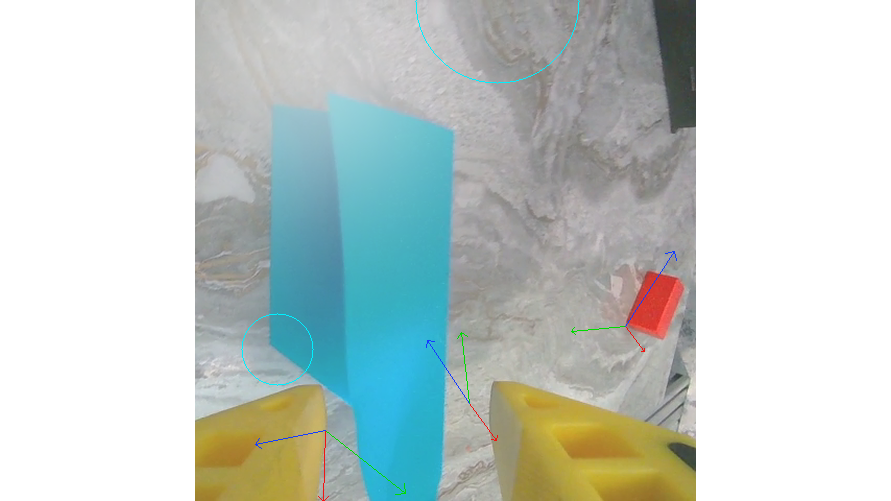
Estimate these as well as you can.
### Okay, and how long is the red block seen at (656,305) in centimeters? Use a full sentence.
Measured end to end, the red block seen at (656,305) is approximately 6.2 cm.

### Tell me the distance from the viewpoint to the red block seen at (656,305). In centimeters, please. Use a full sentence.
The depth of the red block seen at (656,305) is 40.8 cm.

